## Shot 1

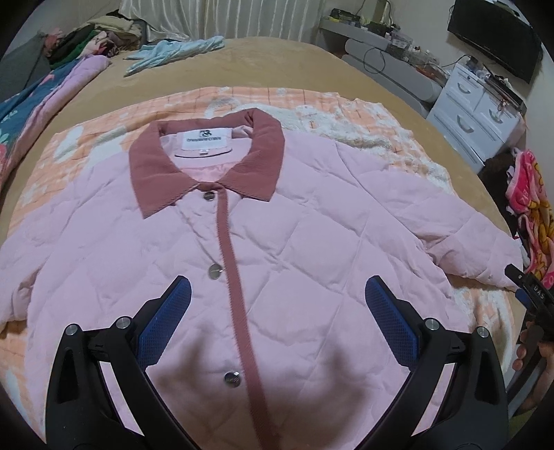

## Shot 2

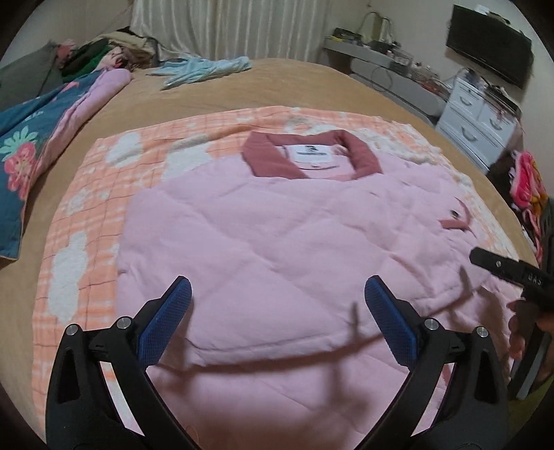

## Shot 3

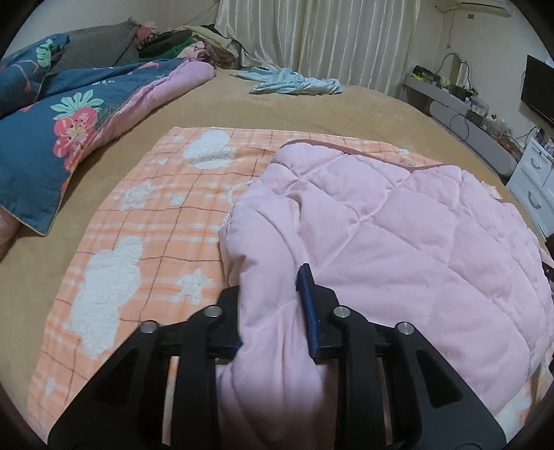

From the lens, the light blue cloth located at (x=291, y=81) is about 0.778 metres away.
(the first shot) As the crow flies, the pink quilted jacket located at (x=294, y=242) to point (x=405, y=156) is 0.327 metres.
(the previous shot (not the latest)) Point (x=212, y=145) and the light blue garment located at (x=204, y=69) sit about 0.639 metres from each other.
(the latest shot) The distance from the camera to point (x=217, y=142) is 0.381 metres.
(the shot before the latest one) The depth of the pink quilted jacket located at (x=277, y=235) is 0.167 metres.
